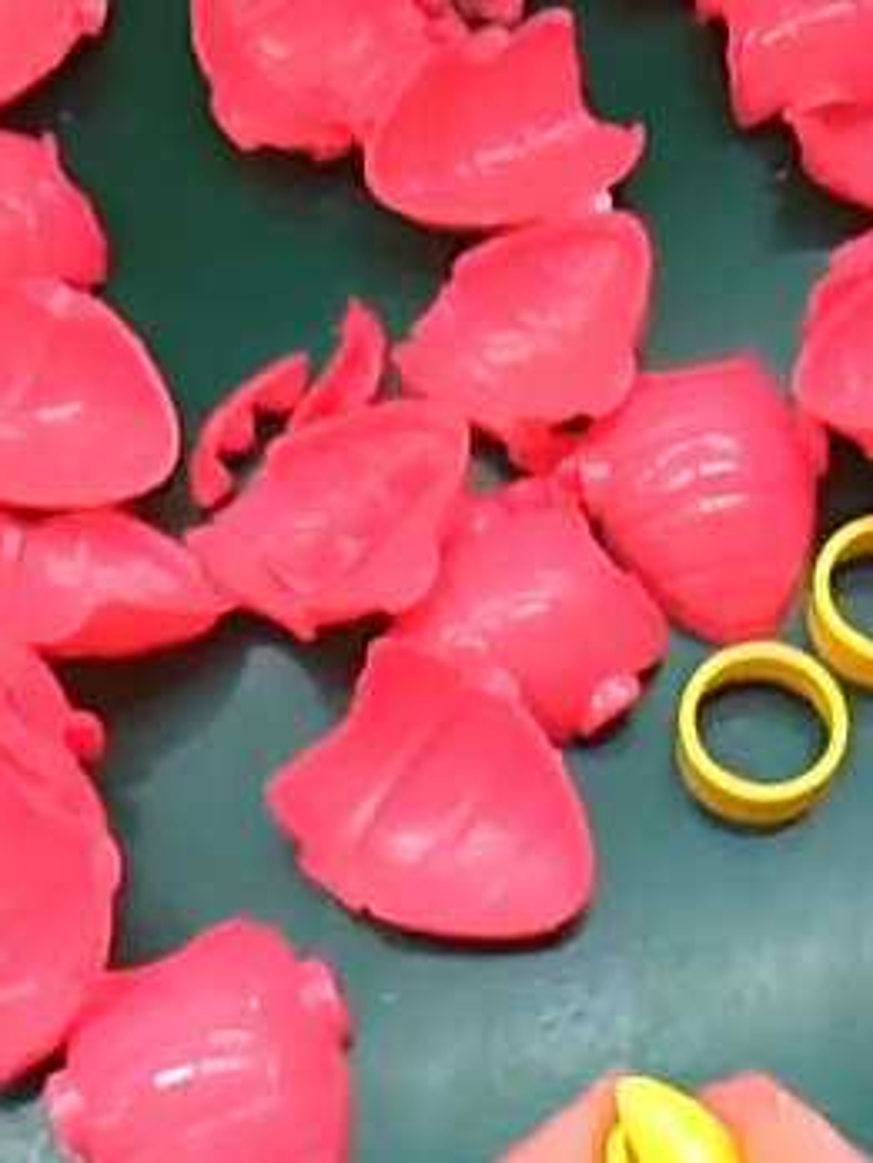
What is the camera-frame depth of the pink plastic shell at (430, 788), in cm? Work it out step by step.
Edges: (265, 800), (582, 800)
Physical size parallel to the image plane ≈ 4.5 cm
Size in the image = 582 - 265 = 317 px
Focal length ≈ 1890 px
Distance from the camera = focal length * physical size / size in the image = 1890 * 4.5 / 317 = 26.8 cm
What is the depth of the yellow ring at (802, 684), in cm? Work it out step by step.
Edges: (763, 640), (763, 828)
Physical size parallel to the image plane ≈ 2.8 cm
Size in the image = 828 - 640 = 188 px
Distance from the camera = focal length * physical size / size in the image = 1890 * 2.8 / 188 = 28.1 cm
